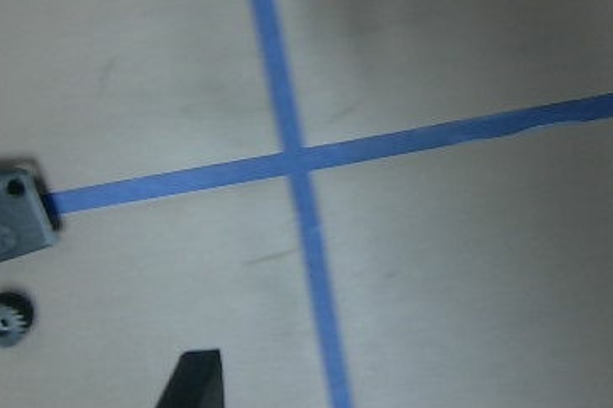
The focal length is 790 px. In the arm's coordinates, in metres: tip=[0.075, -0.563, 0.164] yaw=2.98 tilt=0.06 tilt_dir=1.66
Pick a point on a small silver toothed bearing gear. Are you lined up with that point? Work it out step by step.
Small silver toothed bearing gear: pixel (4, 320)
Where the gripper would land: (394, 156)
Gap right in the image ≈ -0.170 m
Gap up in the image ≈ -0.068 m
Image right, in the arm's axes = (cos(yaw), sin(yaw)) = (cos(2.98), sin(2.98)) = (-0.987, 0.161)
Image up, in the arm's axes = (-sin(yaw), cos(yaw)) = (-0.161, -0.987)
Move = gap right * image right + gap up * image up = -0.170 * (-0.987, 0.161) + (-0.068) * (-0.161, -0.987) = (0.179, 0.040) m
New position = tip + move = (0.075, -0.563) + (0.179, 0.040) = (0.254, -0.523) m
Distance to move = sqrt(0.179^2 + 0.040^2) = 0.183 m
Lined up (within 0.02 m)? 0.183 >= 0.02, so no
